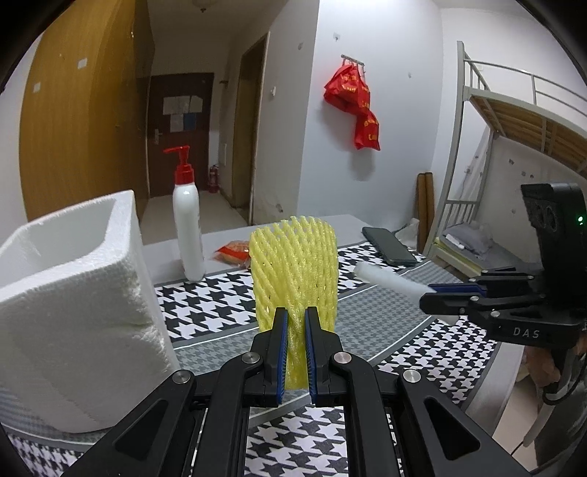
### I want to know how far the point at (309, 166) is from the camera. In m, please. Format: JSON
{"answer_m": 1.32}

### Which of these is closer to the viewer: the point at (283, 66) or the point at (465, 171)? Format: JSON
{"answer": "point at (283, 66)"}

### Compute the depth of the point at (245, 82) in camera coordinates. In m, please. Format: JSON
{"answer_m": 1.98}

